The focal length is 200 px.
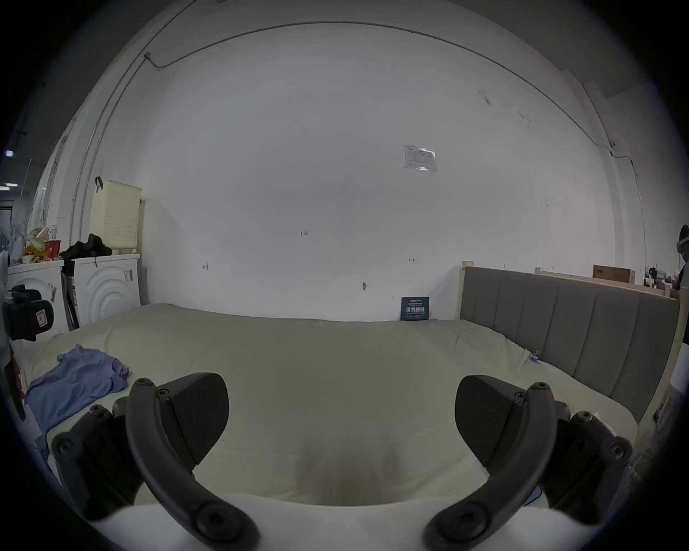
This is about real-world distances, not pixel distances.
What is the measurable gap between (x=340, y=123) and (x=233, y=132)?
714 mm

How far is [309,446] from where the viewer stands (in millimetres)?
284

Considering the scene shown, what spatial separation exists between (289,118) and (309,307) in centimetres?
119.9

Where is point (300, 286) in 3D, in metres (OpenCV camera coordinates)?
(-0.247, 0.060, 1.119)

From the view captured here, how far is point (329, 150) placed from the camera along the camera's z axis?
3.445ft

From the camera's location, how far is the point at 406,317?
3.783ft

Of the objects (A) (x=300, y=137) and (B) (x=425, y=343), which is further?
(A) (x=300, y=137)

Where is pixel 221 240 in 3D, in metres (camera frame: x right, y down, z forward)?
(-0.744, -0.213, 1.082)

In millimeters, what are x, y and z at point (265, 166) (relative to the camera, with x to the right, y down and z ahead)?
(-472, -655, 1047)

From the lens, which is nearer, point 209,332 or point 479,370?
point 479,370

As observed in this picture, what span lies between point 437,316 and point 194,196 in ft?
5.77

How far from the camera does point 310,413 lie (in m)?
0.38

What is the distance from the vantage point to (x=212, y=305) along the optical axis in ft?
3.65

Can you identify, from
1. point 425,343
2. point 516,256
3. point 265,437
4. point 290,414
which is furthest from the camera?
point 516,256

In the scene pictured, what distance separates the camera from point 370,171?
3.520ft

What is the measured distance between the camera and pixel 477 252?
113.1 cm

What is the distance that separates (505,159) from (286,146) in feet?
5.15

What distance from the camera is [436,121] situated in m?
1.03

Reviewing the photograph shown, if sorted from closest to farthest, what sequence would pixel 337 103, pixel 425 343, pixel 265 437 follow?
pixel 265 437 → pixel 425 343 → pixel 337 103

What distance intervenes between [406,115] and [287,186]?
0.91m

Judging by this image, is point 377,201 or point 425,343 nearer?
point 425,343

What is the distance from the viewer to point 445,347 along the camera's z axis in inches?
27.19

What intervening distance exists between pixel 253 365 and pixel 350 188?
98.3 centimetres
